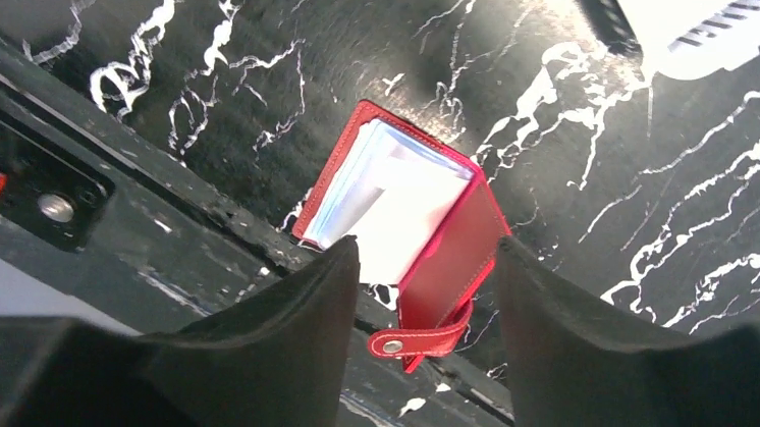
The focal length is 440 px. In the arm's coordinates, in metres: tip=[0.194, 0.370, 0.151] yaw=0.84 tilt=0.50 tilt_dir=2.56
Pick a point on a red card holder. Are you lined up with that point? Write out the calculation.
Red card holder: pixel (450, 269)
Going straight down, the gripper lands at: (441, 137)
Gap right in the picture ≈ 0.008 m
Gap up in the picture ≈ -0.063 m
Picture right, in the arm's axes = (cos(yaw), sin(yaw)) = (cos(0.84), sin(0.84)) = (0.667, 0.745)
Picture up, in the arm's axes = (-sin(yaw), cos(yaw)) = (-0.745, 0.667)
Move = gap right · picture right + gap up · picture up = 0.008 · (0.667, 0.745) + (-0.063) · (-0.745, 0.667) = (0.052, -0.036) m
New position = tip + move = (0.194, 0.370) + (0.052, -0.036) = (0.246, 0.334) m
Length of the move = √(0.052² + (-0.036)²) = 0.063 m
Lined up (within 0.02 m)? 0.063 ≥ 0.02, so no
